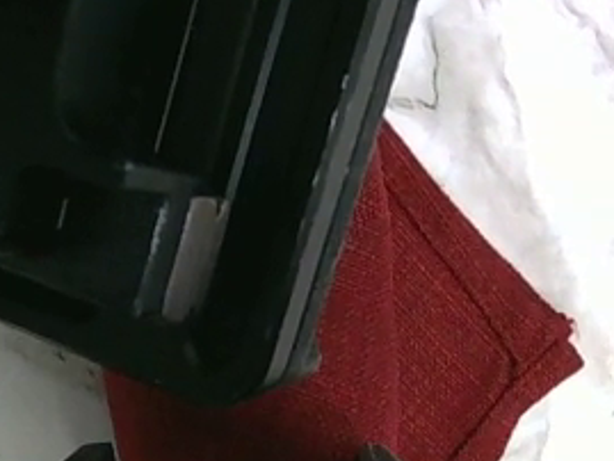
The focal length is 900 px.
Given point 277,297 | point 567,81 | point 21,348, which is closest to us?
point 277,297

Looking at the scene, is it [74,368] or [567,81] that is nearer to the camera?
[74,368]

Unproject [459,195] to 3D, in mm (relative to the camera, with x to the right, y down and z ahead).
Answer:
(33, -7, 196)

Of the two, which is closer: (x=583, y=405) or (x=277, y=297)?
(x=277, y=297)

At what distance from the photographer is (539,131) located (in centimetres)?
20.0

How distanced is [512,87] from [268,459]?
9.7 cm

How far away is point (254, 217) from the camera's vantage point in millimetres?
70

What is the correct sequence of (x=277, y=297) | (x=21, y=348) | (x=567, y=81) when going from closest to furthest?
(x=277, y=297)
(x=21, y=348)
(x=567, y=81)

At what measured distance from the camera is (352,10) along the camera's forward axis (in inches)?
2.65

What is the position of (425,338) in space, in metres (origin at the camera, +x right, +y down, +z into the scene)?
(0.025, 0.023, 0.192)

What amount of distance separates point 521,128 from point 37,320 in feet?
0.482

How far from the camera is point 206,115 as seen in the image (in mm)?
69

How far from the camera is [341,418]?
0.158 meters

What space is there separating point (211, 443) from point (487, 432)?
7.8cm

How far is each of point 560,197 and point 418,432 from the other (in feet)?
0.200

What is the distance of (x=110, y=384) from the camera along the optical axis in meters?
0.159

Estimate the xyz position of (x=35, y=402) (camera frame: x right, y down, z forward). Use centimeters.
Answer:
(-5.4, 3.4, 17.3)

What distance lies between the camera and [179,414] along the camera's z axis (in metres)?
0.148

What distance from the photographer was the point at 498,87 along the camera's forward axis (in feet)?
0.643

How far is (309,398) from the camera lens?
0.508 ft

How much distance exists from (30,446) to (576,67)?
140 mm

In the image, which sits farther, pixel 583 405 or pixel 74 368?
pixel 583 405

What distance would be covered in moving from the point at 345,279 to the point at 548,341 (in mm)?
64
